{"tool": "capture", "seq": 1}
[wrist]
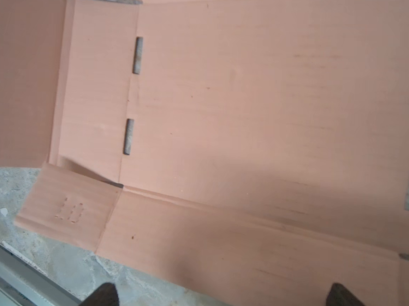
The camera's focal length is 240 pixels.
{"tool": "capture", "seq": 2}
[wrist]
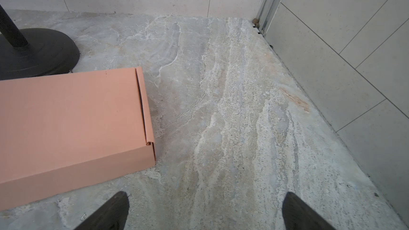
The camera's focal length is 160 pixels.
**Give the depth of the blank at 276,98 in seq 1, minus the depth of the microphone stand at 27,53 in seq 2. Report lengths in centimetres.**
-9.9 centimetres

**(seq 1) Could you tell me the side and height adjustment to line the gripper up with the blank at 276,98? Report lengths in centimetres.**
3.0 centimetres to the right, then 6.1 centimetres up

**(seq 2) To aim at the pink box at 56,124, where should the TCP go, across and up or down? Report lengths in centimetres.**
12.5 centimetres to the left, then 1.5 centimetres up

